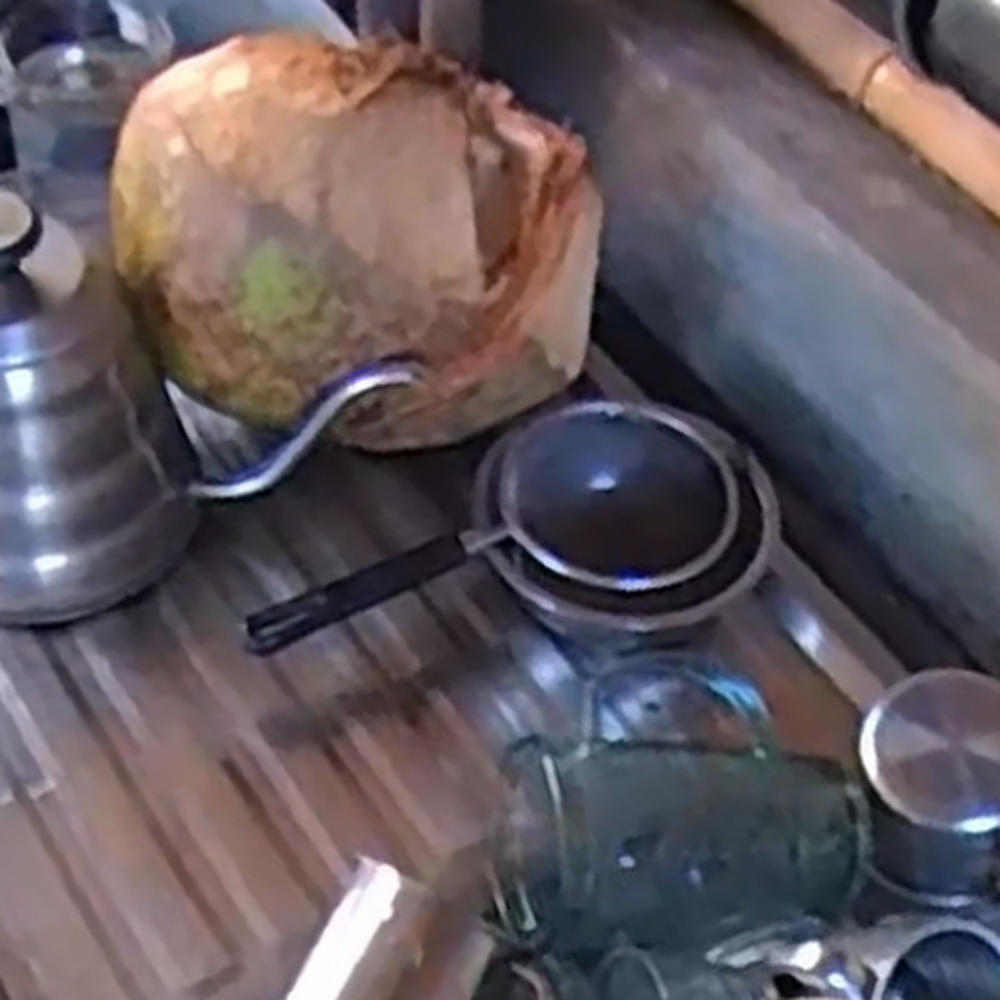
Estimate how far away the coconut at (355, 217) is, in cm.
70.0
